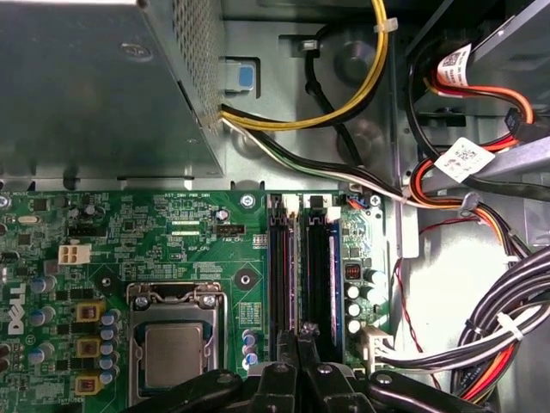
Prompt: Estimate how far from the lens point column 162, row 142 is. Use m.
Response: 0.125

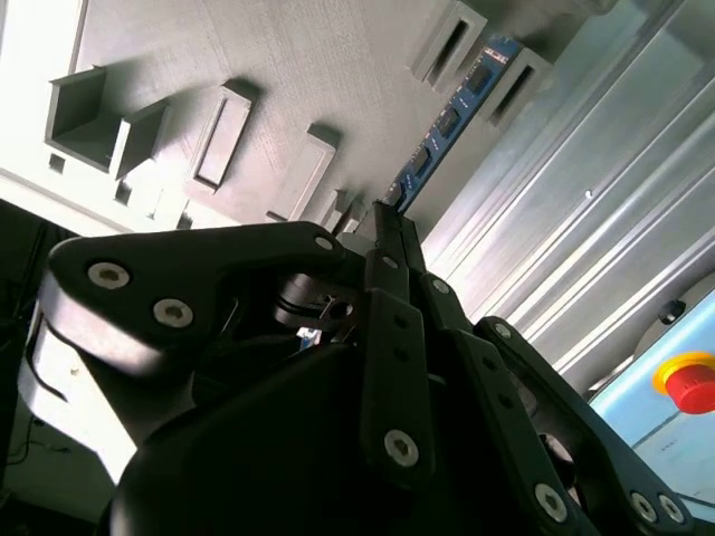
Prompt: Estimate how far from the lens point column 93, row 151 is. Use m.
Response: 0.217

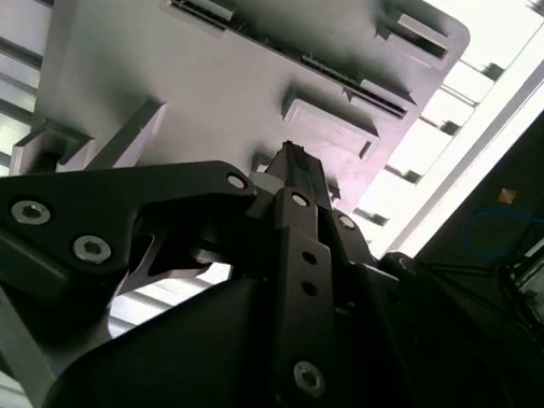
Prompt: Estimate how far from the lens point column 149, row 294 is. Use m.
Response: 0.358

